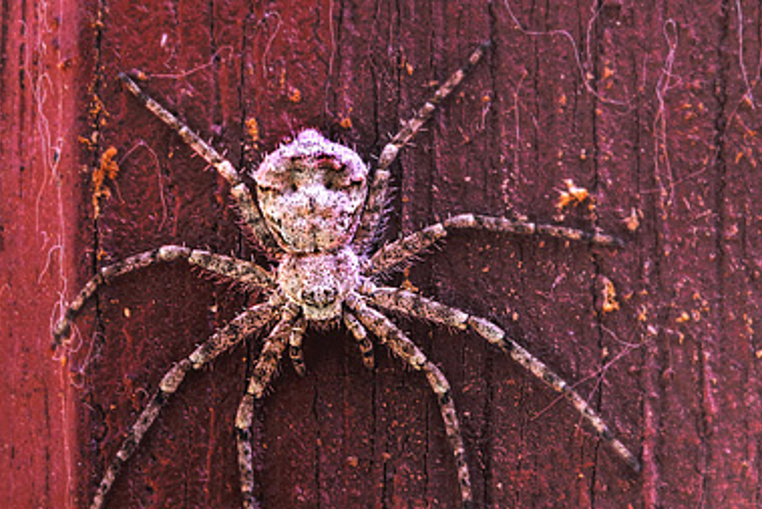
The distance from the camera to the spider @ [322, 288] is 3 cm.
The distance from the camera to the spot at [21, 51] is 3 cm.
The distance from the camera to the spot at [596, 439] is 3 cm.
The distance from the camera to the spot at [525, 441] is 3 cm.
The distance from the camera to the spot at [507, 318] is 3 cm.
